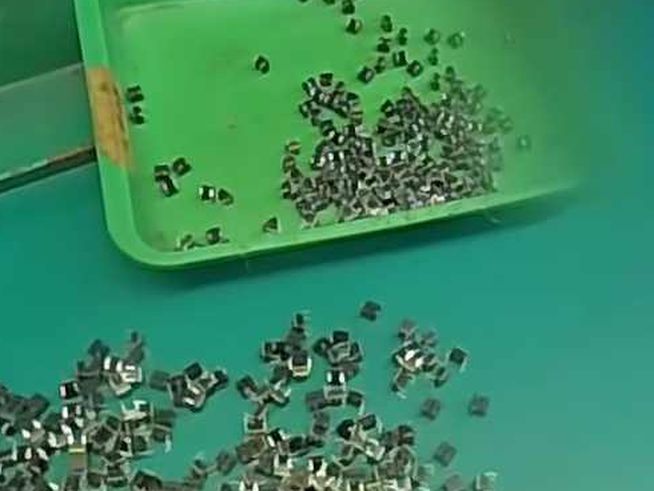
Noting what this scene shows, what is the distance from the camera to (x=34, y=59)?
42.5cm

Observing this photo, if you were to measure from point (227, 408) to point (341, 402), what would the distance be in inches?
1.61

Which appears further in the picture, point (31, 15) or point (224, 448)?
point (31, 15)

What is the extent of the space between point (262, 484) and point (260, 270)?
85 millimetres

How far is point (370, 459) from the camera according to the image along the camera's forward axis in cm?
30.2

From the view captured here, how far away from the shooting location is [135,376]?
320 mm

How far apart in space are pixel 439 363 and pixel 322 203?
87 millimetres

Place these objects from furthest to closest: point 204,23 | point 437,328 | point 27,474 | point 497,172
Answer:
point 204,23 → point 497,172 → point 437,328 → point 27,474

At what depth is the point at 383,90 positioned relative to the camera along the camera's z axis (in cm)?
39.9

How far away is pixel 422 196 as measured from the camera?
1.209 ft

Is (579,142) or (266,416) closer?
(266,416)

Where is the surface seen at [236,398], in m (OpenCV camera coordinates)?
(-0.033, 0.055, 0.316)

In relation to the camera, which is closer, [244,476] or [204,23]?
[244,476]

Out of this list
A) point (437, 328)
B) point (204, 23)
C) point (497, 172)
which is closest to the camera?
point (437, 328)

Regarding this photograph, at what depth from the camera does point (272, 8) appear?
1.403 ft

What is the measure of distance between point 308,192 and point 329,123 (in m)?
0.037

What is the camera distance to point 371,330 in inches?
13.12

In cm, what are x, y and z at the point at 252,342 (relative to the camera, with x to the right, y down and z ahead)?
(-2.8, 3.6, 32.9)

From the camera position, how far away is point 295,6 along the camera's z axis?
1.406 ft

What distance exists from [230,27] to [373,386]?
7.69 inches

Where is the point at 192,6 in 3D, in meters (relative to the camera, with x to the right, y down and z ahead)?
(-0.064, -0.115, 0.425)

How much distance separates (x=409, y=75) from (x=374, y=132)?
0.128ft

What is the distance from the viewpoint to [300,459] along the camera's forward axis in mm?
300
